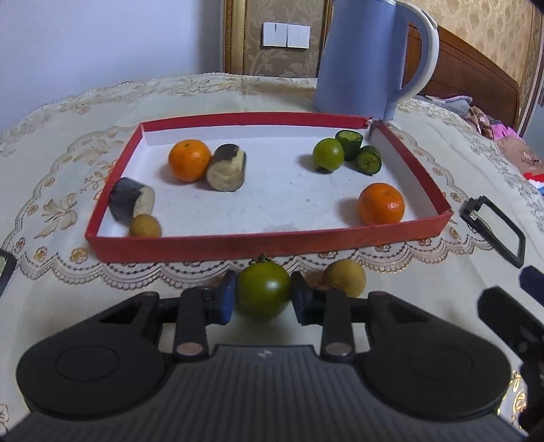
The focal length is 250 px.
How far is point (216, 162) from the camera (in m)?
0.22
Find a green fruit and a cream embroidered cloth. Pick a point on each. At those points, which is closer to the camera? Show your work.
Green fruit: at (327, 155), depth ≈ 25.5 cm
Cream embroidered cloth: at (59, 155), depth ≈ 28.7 cm
Compare the depths: 25.5 < 28.7
Closer: green fruit
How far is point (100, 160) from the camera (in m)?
0.27
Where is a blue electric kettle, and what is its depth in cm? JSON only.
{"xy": [361, 68], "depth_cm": 31.7}
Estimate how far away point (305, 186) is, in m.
0.25
